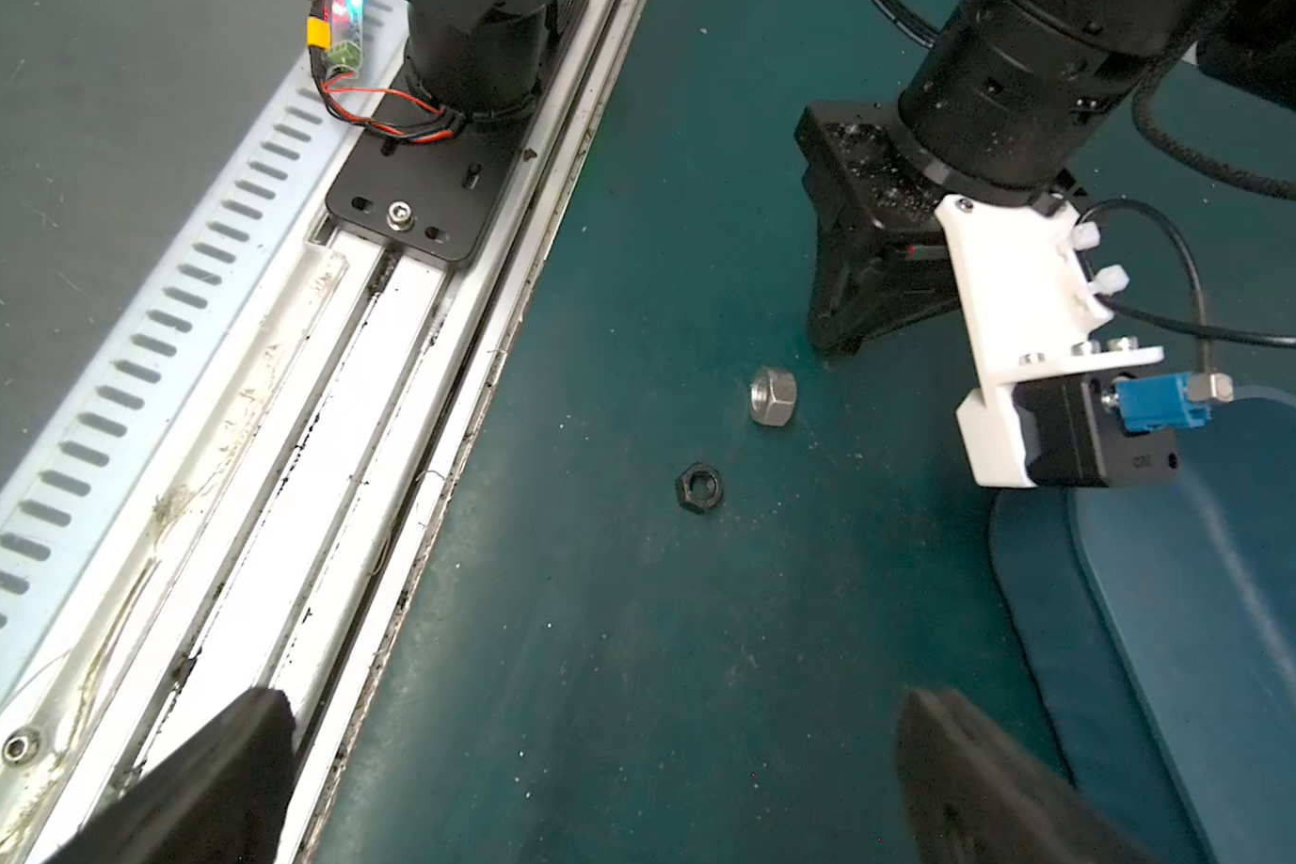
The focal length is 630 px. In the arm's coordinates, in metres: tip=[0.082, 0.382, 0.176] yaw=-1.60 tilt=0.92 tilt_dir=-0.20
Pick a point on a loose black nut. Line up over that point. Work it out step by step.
Loose black nut: pixel (697, 486)
Spot straight below the gripper: (490, 702)
Offset right in the picture ≈ 0.089 m
Offset up in the picture ≈ 0.085 m
Picture right, in the arm's axes = (cos(yaw), sin(yaw)) = (cos(-1.60), sin(-1.60)) = (-0.029, -1.000)
Picture up, in the arm's axes = (-sin(yaw), cos(yaw)) = (1.000, -0.029)
Move = offset right * picture right + offset up * picture up = 0.089 * (-0.029, -1.000) + 0.085 * (1.000, -0.029) = (0.082, -0.091) m
New position = tip + move = (0.082, 0.382) + (0.082, -0.091) = (0.164, 0.291) m
Distance to move = sqrt(0.082^2 + (-0.091)^2) = 0.122 m
Lined up before moving (within 0.02 m)? 0.122 >= 0.02, so no
